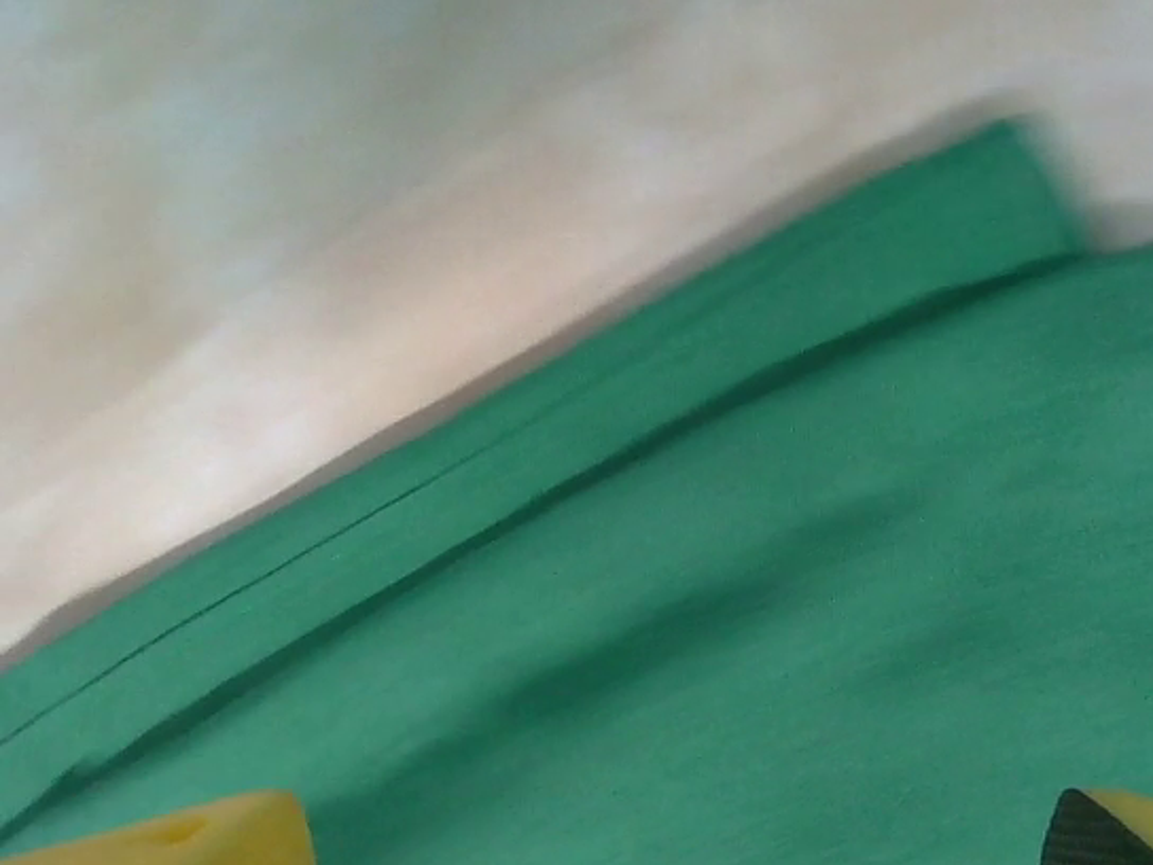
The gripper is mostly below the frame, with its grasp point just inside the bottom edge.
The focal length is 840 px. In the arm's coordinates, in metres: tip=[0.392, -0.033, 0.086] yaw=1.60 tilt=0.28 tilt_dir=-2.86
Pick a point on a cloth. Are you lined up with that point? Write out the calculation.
Cloth: at (681, 687)
Where the gripper would land: (708, 625)
Error right in the image ~ -0.005 m
Error up in the image ~ -0.013 m
Image right, in the arm's axes = (cos(yaw), sin(yaw)) = (cos(1.60), sin(1.60)) = (-0.029, 1.000)
Image up, in the arm's axes = (-sin(yaw), cos(yaw)) = (-1.000, -0.029)
Move = error right * image right + error up * image up = -0.005 * (-0.029, 1.000) + (-0.013) * (-1.000, -0.029) = (0.013, -0.005) m
Goal = tip + move = (0.392, -0.033) + (0.013, -0.005) = (0.405, -0.038) m
Length of the move = sqrt(0.013**2 + (-0.005)**2) = 0.014 m
Lined up (within 0.02 m)? 0.014 < 0.02, so yes
